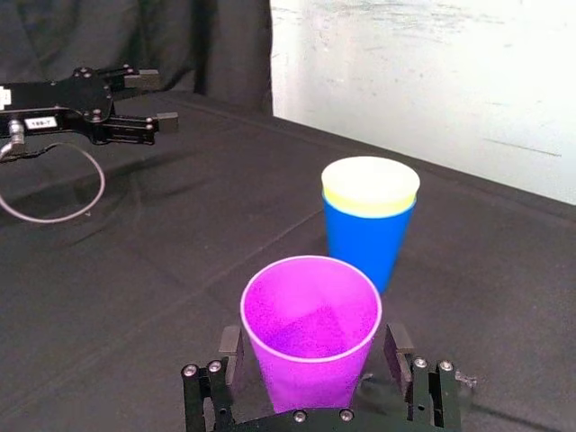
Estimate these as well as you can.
What is the direct line distance between point column 481, row 334 and point column 438, row 130? Measure in centimeters. Digits only. 55.3
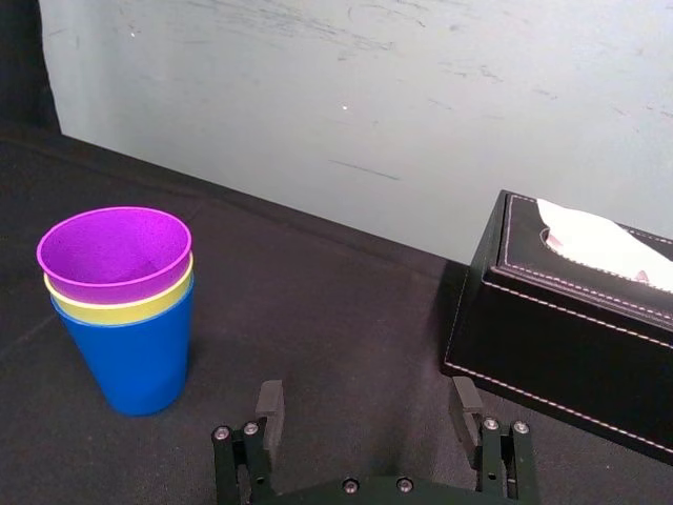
What is the direct line distance between point column 374, row 345 and point column 648, row 359? Measure in centimeters. Digits only. 16.6
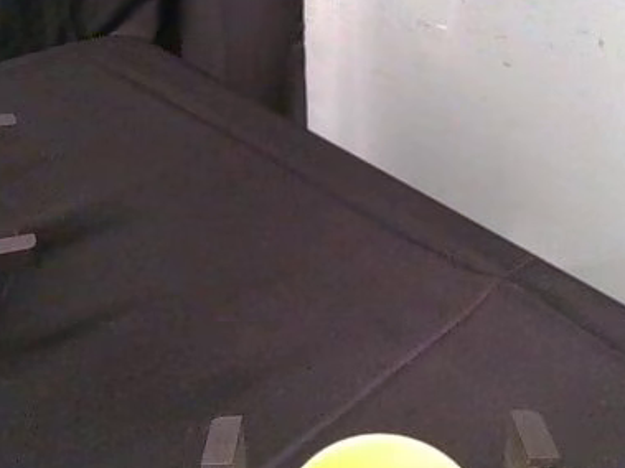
What is the direct line distance between point column 455, row 20 and point column 437, row 463? Measure in centimeters. Digits only. 61.0
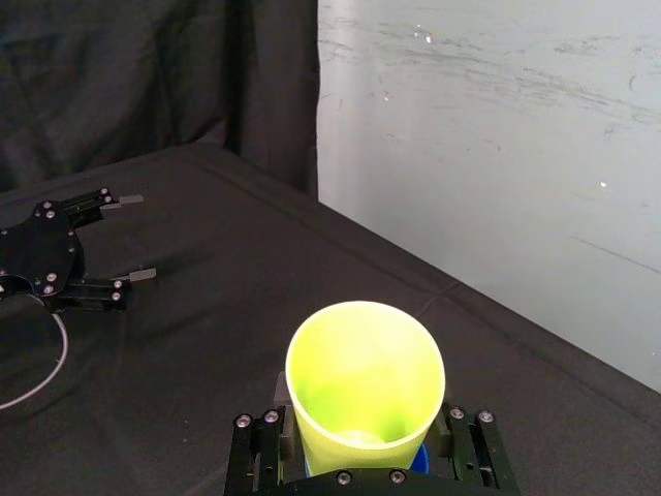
What is the direct line distance between point column 217, row 49 and point column 422, row 300? Measure in centimeters. Digits only. 56.3
